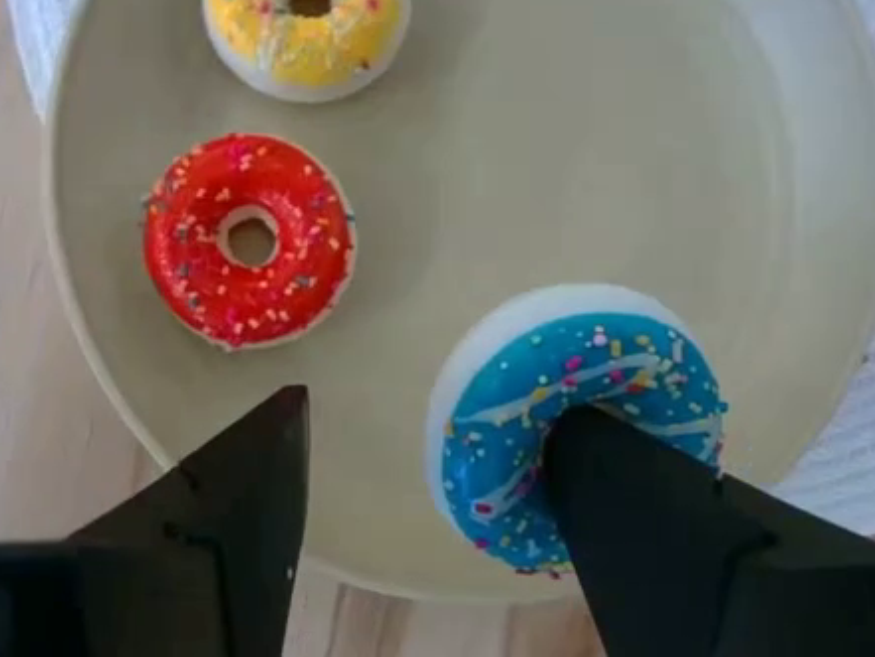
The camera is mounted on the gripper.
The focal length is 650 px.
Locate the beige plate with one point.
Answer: (689, 141)
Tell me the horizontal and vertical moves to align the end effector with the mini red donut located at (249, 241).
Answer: Roughly 4.1 cm to the left and 1.8 cm up.
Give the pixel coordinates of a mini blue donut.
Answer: (516, 376)
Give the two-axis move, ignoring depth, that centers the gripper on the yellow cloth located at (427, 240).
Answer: I can't answer that: there isn't a yellow cloth in the photo.
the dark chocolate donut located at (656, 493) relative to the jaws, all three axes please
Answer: I can't find the dark chocolate donut in this picture.
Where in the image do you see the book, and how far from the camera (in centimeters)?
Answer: I don't see a book.
